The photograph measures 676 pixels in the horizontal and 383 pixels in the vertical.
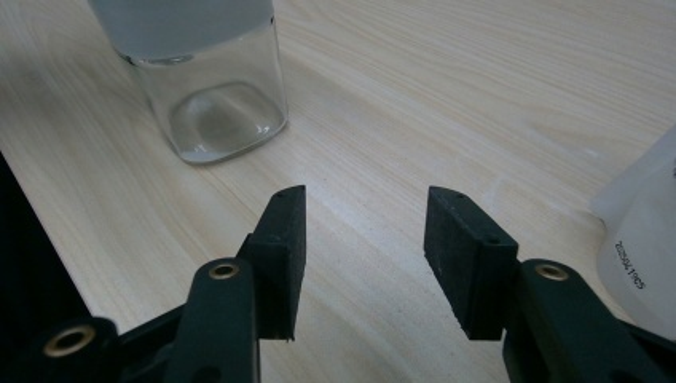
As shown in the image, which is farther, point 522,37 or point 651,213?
point 522,37

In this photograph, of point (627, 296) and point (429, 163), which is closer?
point (627, 296)

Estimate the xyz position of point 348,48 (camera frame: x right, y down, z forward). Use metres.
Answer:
(0.008, -0.112, 0.272)

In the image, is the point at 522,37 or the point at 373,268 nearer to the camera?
the point at 373,268

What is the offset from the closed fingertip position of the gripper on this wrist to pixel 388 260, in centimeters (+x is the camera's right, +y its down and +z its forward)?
(1.4, 2.5, 4.6)

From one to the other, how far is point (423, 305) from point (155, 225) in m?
0.132

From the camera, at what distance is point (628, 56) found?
0.262 meters

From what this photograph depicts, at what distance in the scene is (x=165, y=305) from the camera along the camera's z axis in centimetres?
14.6

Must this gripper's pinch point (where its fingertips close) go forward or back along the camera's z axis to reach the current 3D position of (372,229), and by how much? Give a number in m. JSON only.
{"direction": "forward", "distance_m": 0.056}

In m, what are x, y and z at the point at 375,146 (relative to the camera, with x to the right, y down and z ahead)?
(0.022, -0.027, 0.204)

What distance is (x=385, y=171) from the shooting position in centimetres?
19.2

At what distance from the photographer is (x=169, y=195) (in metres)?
0.182

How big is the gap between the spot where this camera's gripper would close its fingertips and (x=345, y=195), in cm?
7.0

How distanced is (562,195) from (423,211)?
0.246 feet

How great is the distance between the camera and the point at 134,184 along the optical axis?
0.613ft

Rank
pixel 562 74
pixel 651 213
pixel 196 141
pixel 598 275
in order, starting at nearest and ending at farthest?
pixel 651 213
pixel 598 275
pixel 196 141
pixel 562 74

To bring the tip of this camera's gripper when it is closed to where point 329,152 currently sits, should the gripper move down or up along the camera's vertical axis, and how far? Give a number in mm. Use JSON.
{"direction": "up", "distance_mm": 29}

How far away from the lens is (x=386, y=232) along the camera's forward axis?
0.550 feet

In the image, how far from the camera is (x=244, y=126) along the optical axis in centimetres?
18.9

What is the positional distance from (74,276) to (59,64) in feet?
0.643

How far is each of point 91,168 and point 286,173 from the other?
110 mm

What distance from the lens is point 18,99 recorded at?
233 mm

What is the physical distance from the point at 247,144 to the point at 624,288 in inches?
7.42

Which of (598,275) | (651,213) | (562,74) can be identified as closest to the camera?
(651,213)

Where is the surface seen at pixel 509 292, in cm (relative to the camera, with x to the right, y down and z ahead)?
(3.6, 2.1, 7.3)

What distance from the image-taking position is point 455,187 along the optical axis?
7.24 inches

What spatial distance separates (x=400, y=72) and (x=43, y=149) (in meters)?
0.233
